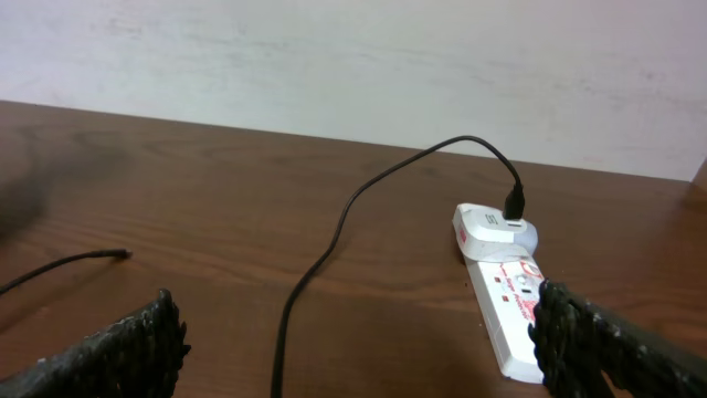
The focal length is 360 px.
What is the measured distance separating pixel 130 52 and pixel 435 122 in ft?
1.664

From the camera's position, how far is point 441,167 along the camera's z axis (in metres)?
0.562

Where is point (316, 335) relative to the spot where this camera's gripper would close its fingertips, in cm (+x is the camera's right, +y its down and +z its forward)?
(-2.7, 7.5, 18.9)

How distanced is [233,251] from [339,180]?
188 millimetres

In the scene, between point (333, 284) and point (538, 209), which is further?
point (538, 209)

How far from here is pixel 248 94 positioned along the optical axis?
1.944ft

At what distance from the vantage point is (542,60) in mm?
538

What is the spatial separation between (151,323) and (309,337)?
0.214 meters

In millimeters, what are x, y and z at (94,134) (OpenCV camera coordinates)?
(-404, -100, 561)

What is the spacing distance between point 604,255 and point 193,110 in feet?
2.081

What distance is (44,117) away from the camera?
0.601m

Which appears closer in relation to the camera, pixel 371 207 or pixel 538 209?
pixel 371 207

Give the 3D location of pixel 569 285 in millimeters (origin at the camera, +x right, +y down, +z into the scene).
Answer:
(220, 89, 357)

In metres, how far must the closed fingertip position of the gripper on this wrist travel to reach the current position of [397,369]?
0.196

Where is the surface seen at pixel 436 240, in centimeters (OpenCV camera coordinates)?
(9.7, 4.8, 40.1)

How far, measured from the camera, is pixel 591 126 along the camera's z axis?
585 millimetres

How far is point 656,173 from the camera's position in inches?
24.23

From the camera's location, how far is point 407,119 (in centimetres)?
59.8

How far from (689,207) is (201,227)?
2.208 ft

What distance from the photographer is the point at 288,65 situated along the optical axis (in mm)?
564

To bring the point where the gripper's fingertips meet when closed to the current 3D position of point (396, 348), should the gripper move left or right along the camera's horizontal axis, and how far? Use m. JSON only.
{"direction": "right", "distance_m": 0.036}

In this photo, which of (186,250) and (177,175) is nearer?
(186,250)

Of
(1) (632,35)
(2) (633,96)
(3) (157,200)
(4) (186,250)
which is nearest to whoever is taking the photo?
(4) (186,250)

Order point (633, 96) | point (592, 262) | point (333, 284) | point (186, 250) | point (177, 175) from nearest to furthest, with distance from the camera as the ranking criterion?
point (333, 284), point (186, 250), point (592, 262), point (177, 175), point (633, 96)

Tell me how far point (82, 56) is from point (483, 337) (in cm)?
70.7

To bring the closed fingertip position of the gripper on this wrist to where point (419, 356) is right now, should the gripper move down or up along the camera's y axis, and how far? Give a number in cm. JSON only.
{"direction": "down", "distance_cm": 8.8}

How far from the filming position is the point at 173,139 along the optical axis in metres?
0.564
